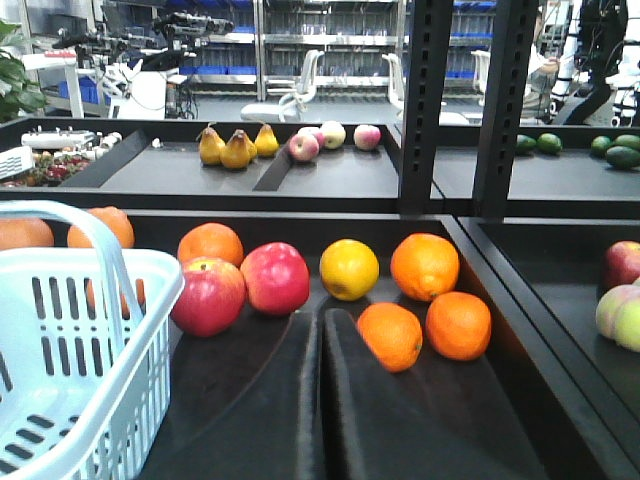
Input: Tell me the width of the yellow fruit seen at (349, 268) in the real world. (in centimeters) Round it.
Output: approx. 8cm
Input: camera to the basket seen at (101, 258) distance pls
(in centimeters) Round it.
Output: approx. 32cm
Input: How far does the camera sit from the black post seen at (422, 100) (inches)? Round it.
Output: approx. 31in
